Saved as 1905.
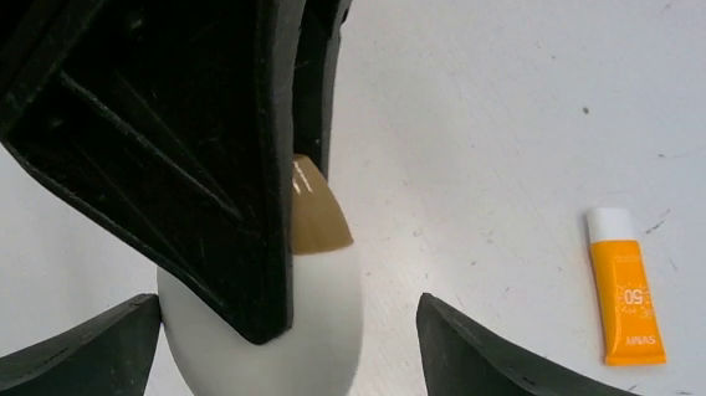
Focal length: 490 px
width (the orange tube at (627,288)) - 0.035 m
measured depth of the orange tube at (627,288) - 0.346 m
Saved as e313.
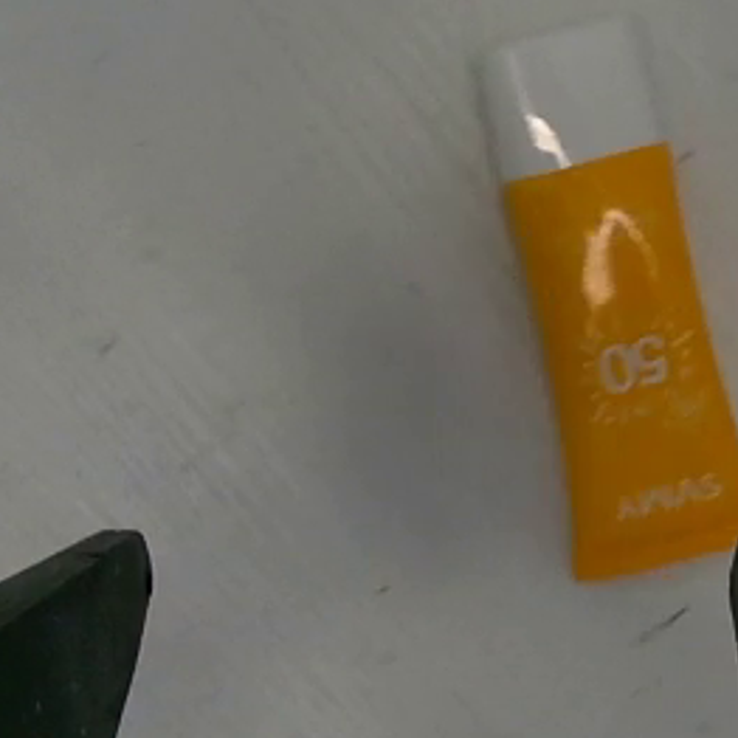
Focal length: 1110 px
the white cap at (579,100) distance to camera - 0.218 m
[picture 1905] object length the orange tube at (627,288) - 0.115 m
